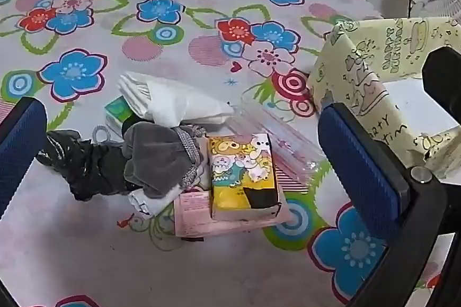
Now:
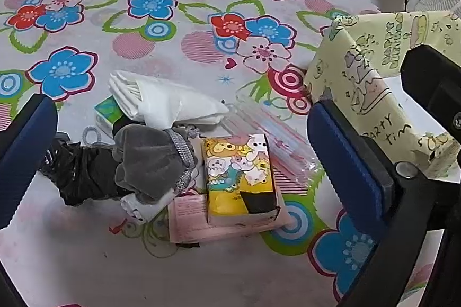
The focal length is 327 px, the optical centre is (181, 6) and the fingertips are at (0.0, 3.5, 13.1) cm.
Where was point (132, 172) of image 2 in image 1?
[141, 167]
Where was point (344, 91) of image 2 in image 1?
[344, 94]
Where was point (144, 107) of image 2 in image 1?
[153, 106]
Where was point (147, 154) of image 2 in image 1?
[156, 150]
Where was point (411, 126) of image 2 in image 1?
[407, 127]
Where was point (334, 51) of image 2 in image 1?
[335, 55]
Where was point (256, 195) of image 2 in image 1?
[258, 191]
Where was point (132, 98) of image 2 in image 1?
[142, 98]
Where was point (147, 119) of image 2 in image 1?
[156, 118]
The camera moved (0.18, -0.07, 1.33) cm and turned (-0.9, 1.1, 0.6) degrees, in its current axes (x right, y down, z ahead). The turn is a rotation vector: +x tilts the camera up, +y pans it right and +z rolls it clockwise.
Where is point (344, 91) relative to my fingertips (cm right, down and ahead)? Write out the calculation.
Same point in image 1: (344, 94)
Lens distortion: too large to triangulate
Depth ≈ 24.5 cm
Right of the camera ≈ 13.7 cm
Down from the camera ≈ 7.2 cm
From the fingertips = (right, down, depth) - fingertips = (13.7, 7.2, 24.5) - (0.0, 3.5, 13.1) = (13.7, 3.7, 11.4) cm
Between the fingers? no
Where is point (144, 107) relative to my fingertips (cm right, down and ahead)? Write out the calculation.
Same point in image 1: (153, 106)
Lens distortion: small
With the camera's turn undone = (153, 106) rotated by (0.9, -1.1, -0.6) degrees = (148, 101)
Parallax in y = 101 - 107 = -6 px, too small to triangulate
Depth ≈ 22.2 cm
Right of the camera ≈ -2.6 cm
Down from the camera ≈ 7.1 cm
From the fingertips = (right, down, depth) - fingertips = (-2.6, 7.1, 22.2) - (0.0, 3.5, 13.1) = (-2.6, 3.6, 9.1) cm
Between the fingers? no
